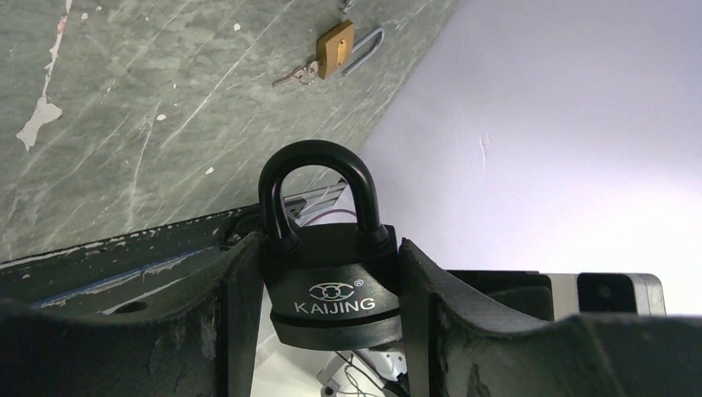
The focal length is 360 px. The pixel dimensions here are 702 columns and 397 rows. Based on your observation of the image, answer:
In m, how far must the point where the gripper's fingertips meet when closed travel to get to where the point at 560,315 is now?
0.189

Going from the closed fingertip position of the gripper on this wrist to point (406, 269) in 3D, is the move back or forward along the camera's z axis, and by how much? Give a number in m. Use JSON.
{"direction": "back", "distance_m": 0.031}

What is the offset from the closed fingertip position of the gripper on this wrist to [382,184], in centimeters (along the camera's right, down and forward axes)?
(7.9, -5.4, 67.6)

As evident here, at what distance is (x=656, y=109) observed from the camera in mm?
618

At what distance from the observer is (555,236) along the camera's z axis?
2.318 ft

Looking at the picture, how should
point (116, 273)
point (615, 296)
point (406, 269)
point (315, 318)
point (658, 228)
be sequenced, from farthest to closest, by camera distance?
point (658, 228)
point (116, 273)
point (615, 296)
point (315, 318)
point (406, 269)

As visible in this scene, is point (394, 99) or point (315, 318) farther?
point (394, 99)

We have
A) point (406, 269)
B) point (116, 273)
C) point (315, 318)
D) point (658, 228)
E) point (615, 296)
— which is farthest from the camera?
point (658, 228)

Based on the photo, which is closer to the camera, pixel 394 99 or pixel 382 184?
pixel 394 99

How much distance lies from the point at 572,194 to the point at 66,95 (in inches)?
30.14

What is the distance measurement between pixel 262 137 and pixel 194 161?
0.096 meters

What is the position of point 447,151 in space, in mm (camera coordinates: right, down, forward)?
(207, -104, 759)

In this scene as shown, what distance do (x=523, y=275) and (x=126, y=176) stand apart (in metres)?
0.324

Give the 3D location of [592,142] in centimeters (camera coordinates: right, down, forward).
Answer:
(45.2, -10.9, 66.0)

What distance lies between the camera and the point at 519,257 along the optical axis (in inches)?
29.06

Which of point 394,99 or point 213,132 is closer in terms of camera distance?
point 213,132

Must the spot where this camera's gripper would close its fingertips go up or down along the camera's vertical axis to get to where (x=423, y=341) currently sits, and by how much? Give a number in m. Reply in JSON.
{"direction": "down", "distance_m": 0.020}

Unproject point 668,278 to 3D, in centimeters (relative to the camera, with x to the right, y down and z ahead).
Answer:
(58.8, 14.3, 65.2)

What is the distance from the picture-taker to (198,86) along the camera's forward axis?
0.296 metres

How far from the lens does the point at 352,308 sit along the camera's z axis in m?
0.137

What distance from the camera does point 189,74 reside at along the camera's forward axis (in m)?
0.281

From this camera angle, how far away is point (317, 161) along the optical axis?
116 mm

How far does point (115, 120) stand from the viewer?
256 millimetres

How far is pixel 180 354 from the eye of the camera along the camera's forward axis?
0.066 metres

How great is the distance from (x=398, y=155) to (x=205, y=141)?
0.516m

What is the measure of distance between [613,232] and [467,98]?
0.379 metres

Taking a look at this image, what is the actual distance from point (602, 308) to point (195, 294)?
0.251 metres
